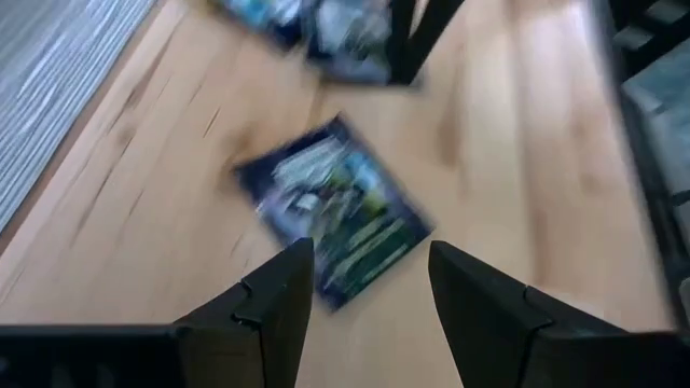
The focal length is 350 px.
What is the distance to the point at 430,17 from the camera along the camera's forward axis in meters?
0.139

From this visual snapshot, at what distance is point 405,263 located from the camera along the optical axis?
0.541 feet

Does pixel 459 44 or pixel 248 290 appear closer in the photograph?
pixel 248 290

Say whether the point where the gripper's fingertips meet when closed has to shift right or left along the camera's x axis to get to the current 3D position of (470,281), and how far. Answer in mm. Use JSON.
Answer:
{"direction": "right", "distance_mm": 18}

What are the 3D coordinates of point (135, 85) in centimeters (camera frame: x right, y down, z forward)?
(-9.9, -5.2, 16.1)

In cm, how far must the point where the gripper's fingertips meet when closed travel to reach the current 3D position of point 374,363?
5.9

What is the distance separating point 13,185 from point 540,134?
0.919 feet

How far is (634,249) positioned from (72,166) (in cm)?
30.3

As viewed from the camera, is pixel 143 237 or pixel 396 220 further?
pixel 396 220

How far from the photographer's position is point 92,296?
123mm

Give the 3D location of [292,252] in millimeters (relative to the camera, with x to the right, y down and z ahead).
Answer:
(-15, 15, 93)

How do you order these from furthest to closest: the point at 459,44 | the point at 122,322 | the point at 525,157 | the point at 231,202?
the point at 459,44, the point at 525,157, the point at 231,202, the point at 122,322

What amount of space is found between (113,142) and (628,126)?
1.126 feet

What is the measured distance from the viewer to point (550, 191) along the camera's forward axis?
0.705 feet

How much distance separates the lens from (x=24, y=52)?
152 millimetres

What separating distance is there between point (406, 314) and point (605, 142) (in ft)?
0.692

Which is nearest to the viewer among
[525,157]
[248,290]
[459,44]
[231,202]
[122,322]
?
[248,290]

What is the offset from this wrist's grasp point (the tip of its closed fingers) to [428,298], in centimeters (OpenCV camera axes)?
(2.7, 2.8, 5.2)

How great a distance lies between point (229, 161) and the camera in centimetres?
16.0

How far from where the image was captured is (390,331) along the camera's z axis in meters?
0.150

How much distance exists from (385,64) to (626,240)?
187 mm

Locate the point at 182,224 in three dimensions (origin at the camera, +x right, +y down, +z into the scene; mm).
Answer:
(-67, 11, 142)

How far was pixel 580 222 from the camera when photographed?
0.212 meters

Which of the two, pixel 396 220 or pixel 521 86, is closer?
pixel 396 220

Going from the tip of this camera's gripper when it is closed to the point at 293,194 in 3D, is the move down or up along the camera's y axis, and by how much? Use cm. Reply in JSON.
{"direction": "up", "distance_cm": 2.0}

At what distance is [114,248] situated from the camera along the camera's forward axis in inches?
5.17

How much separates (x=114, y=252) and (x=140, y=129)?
2.19 inches
